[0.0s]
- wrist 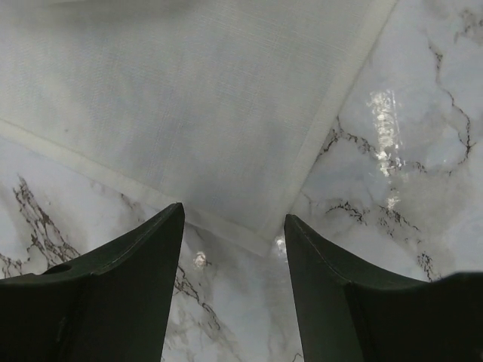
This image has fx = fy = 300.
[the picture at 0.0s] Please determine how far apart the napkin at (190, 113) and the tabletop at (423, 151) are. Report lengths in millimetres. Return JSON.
{"result_mm": 112}

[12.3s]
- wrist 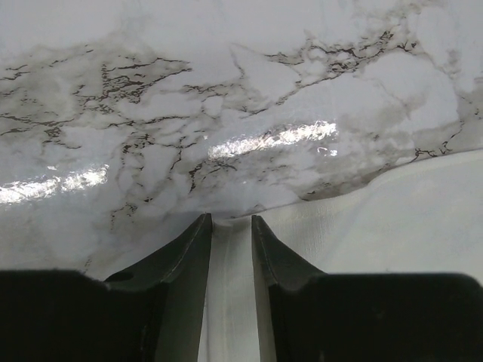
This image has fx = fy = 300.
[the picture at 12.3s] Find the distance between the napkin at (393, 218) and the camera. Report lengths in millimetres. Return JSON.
{"result_mm": 192}

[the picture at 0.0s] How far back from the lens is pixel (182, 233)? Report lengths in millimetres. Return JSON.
{"result_mm": 158}

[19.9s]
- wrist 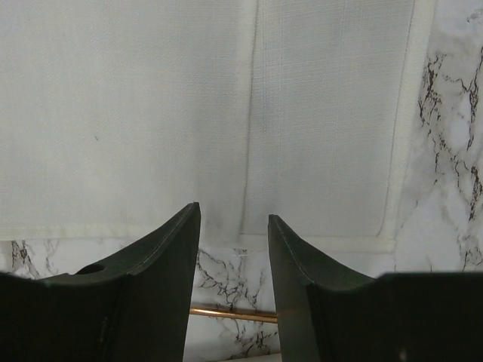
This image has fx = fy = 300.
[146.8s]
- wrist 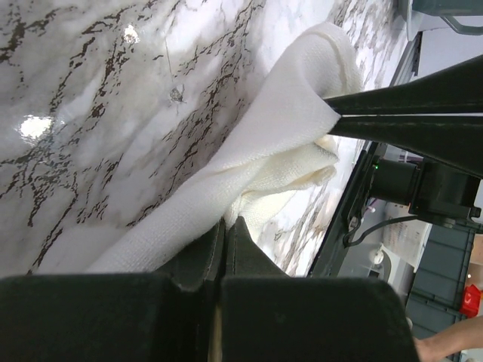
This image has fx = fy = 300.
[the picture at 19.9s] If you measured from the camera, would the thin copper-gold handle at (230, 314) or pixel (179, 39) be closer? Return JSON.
{"result": "pixel (179, 39)"}

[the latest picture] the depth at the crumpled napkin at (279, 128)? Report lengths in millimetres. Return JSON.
{"result_mm": 104}

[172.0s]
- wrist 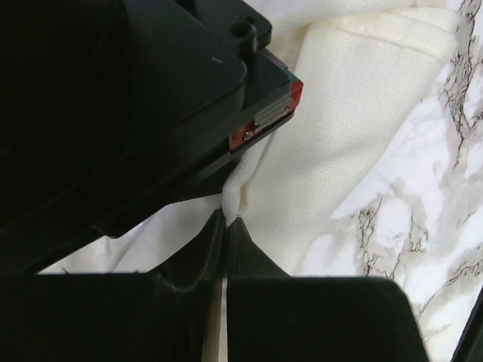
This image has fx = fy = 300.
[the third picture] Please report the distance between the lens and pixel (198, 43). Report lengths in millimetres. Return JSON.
{"result_mm": 148}

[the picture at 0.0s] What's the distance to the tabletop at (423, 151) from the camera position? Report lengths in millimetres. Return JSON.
{"result_mm": 138}

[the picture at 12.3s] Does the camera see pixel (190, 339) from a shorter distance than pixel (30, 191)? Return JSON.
{"result": true}

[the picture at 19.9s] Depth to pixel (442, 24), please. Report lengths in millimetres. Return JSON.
{"result_mm": 134}

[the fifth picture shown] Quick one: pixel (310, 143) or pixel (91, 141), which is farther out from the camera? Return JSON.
{"result": "pixel (310, 143)"}

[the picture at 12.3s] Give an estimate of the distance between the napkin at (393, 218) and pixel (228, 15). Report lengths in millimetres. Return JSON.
{"result_mm": 157}

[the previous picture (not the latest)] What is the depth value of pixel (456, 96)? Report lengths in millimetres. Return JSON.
{"result_mm": 75}

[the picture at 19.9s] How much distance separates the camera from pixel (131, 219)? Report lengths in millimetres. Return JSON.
{"result_mm": 184}

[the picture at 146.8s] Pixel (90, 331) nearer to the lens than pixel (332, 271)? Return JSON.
{"result": true}

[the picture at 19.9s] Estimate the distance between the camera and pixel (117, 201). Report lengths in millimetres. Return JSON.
{"result_mm": 181}

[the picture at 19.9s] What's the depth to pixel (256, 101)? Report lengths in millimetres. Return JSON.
{"result_mm": 154}

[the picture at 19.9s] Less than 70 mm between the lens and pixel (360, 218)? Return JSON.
{"result": false}

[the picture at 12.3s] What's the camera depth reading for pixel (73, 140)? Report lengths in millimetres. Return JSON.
{"result_mm": 129}

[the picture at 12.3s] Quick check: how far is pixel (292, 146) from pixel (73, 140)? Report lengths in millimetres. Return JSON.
{"result_mm": 107}

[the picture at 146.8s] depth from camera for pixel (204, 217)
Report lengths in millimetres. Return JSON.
{"result_mm": 97}

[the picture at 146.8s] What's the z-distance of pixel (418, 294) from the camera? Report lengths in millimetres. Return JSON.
{"result_mm": 2048}

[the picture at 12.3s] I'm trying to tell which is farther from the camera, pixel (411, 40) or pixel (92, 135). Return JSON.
{"result": "pixel (411, 40)"}

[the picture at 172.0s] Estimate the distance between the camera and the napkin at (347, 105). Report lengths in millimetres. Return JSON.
{"result_mm": 140}

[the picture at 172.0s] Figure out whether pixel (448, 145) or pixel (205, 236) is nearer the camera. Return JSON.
{"result": "pixel (205, 236)"}

